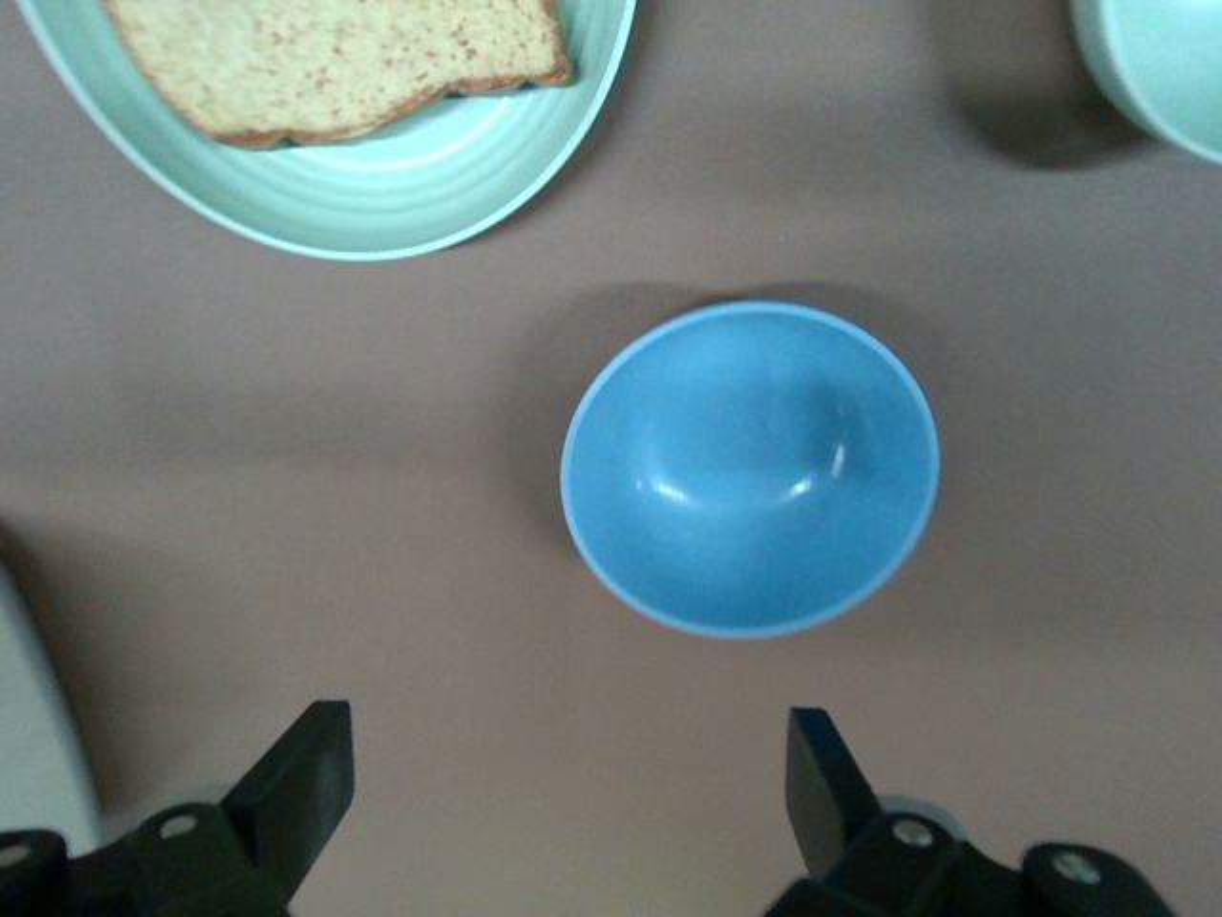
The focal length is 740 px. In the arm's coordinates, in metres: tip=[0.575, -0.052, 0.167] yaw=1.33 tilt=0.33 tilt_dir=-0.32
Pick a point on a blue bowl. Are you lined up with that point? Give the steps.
Blue bowl: at (749, 467)
Spot straight below the gripper: (598, 483)
Offset right in the image ≈ 0.062 m
Offset up in the image ≈ -0.005 m (measured in the arm's xy plane; from this camera angle, the point appears above the landing spot)
Image right, in the arm's axes = (cos(yaw), sin(yaw)) = (cos(1.33), sin(1.33)) = (0.238, 0.971)
Image up, in the arm's axes = (-sin(yaw), cos(yaw)) = (-0.971, 0.238)
Move = offset right · image right + offset up · image up = 0.062 · (0.238, 0.971) + (-0.005) · (-0.971, 0.238) = (0.020, 0.059) m
New position = tip + move = (0.575, -0.052) + (0.020, 0.059) = (0.595, 0.007) m
Distance to move = √(0.020² + 0.059²) = 0.062 m
Lined up (within 0.02 m)? 0.062 ≥ 0.02, so no
